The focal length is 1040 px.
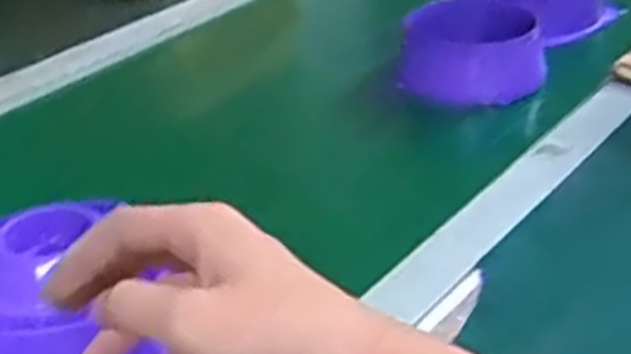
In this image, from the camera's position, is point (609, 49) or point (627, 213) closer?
point (627, 213)

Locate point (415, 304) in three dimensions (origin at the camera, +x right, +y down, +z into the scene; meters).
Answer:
(0.060, 0.077, 0.628)

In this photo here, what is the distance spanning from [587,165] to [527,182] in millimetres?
44

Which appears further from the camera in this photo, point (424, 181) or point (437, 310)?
point (424, 181)

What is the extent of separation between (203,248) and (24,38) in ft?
2.433

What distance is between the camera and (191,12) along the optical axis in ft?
3.464

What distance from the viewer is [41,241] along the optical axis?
577 mm

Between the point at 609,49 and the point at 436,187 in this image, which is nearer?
the point at 436,187

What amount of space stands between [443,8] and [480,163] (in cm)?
15.0

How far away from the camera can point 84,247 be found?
1.363 feet

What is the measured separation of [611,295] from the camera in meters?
0.616

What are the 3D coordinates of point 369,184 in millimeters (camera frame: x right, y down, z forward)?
(46, 6, 880)

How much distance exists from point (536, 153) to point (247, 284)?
0.409 meters

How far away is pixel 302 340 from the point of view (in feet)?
1.250

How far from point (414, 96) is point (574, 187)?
204mm

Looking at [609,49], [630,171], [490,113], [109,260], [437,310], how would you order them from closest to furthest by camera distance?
[109,260] → [437,310] → [630,171] → [490,113] → [609,49]

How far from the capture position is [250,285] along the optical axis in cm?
38.4

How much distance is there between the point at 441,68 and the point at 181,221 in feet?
1.551

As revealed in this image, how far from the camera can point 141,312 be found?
0.393 meters

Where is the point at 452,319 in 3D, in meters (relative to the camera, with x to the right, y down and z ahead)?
(0.077, 0.080, 0.586)

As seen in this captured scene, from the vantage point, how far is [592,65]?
0.983 metres

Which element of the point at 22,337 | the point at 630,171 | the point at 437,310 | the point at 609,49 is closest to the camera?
the point at 22,337

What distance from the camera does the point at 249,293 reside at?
38.4 cm
